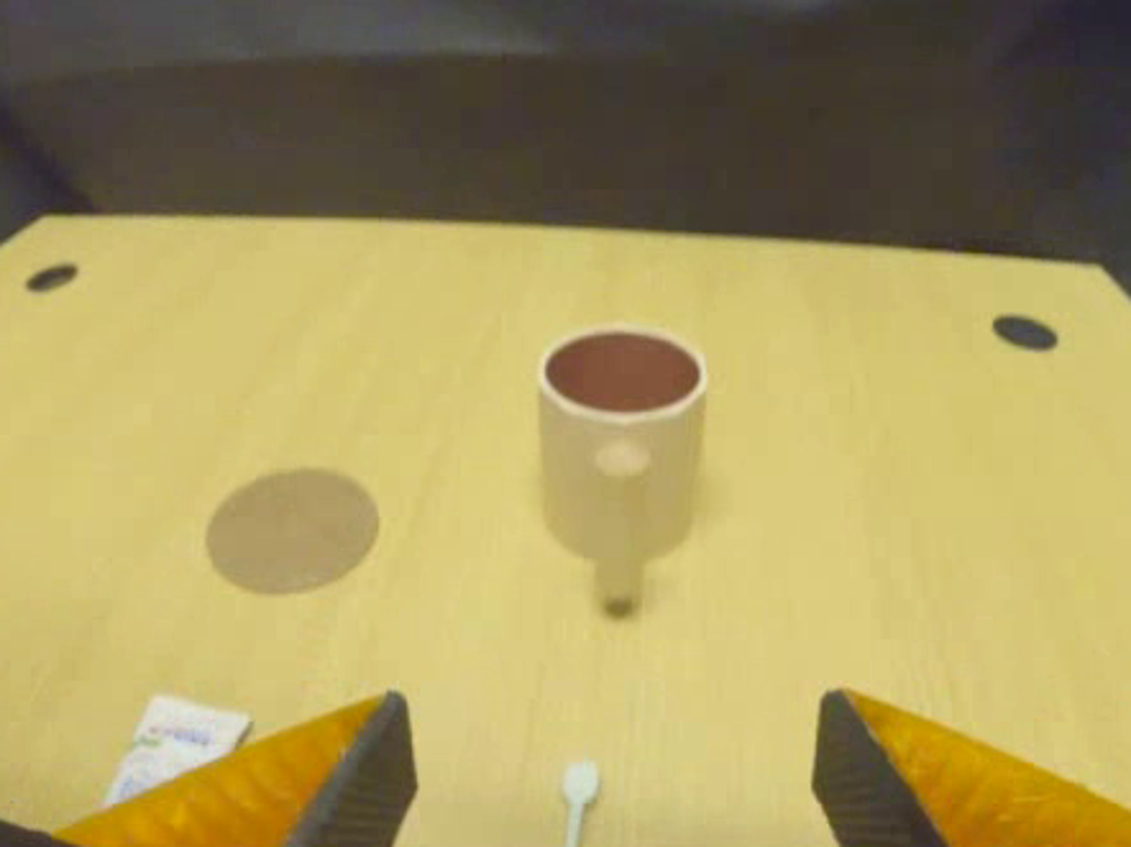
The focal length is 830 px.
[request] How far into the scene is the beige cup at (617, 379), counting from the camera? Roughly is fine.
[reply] 16 in
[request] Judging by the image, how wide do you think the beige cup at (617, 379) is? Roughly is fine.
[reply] 3 in
